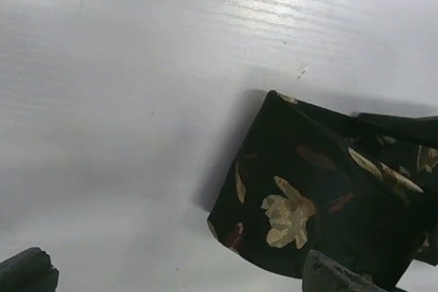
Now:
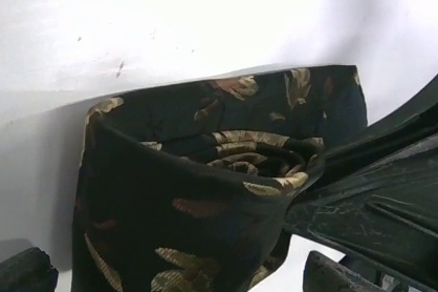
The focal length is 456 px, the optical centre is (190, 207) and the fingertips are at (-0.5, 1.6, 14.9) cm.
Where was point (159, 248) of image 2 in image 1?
[277, 176]
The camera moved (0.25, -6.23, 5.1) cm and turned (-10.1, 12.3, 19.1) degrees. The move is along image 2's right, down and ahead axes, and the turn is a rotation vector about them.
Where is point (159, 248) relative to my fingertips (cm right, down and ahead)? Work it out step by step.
Match in image 1: (277, 176)
Lens distortion: small
Corrected for the turn = (277, 176) rotated by (10.1, -12.3, -19.1) degrees = (152, 84)
Disparity in y = 84 − 248 = -164 px
Pixels from centre = 84 − 207 = -123 px
Depth = (focal length × move down − pixels from centre × move ahead) / disparity = (456 × (-6.23) − (-123) × 5.1) / (-164) = (-2840.88 − (-627.3)) / (-164) = -2213.58 / (-164) = 13.5 cm
Right of the camera = (x − centre x) × depth / focal length = (159 − 190) × 13.5 / 456 = -0.9 cm
Down from the camera = (y − centre y) × depth / focal length = (248 − 207) × 13.5 / 456 = 1.2 cm
From the fingertips = (right, down, depth) − fingertips = (-0.9, 1.2, 13.5) − (-0.5, 1.6, 14.9) = (-0.4, -0.4, -1.4) cm
Would the fingertips close on that exact spot? maybe
